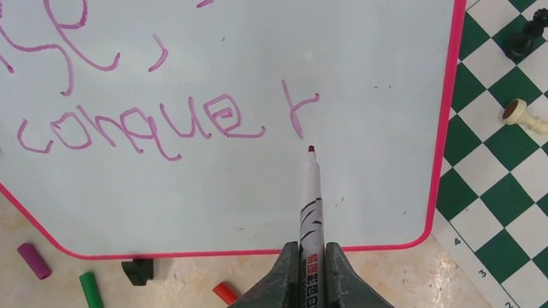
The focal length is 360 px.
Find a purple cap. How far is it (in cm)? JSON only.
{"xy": [30, 255], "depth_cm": 36.8}
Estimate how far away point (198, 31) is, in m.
0.20
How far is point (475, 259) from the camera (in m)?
0.33
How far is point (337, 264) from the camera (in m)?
0.11
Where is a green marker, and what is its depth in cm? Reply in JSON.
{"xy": [88, 283], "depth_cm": 35.9}
